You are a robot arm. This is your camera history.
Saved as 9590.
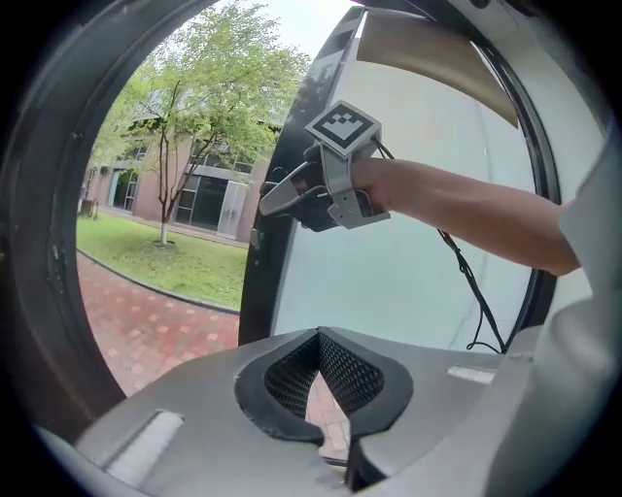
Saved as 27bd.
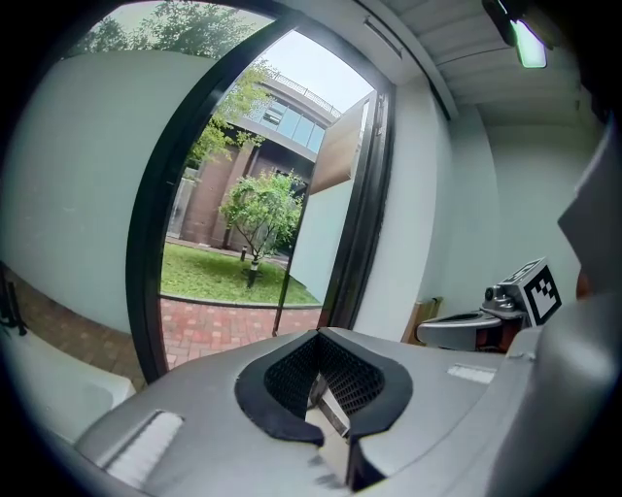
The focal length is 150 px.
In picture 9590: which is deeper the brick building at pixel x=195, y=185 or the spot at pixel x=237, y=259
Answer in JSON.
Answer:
{"value": "brick building at pixel x=195, y=185"}
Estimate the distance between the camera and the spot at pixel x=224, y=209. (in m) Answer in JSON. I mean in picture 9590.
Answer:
{"value_m": 5.75}
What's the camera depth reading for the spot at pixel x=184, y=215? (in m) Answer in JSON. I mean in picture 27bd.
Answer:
{"value_m": 4.86}
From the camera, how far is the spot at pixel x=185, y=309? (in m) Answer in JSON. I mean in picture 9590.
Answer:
{"value_m": 1.24}
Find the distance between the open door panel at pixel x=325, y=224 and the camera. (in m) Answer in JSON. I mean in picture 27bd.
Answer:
{"value_m": 1.02}
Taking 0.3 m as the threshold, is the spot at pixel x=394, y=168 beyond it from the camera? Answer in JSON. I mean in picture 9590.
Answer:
{"value": false}
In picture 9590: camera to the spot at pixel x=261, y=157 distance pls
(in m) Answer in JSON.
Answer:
{"value_m": 3.41}
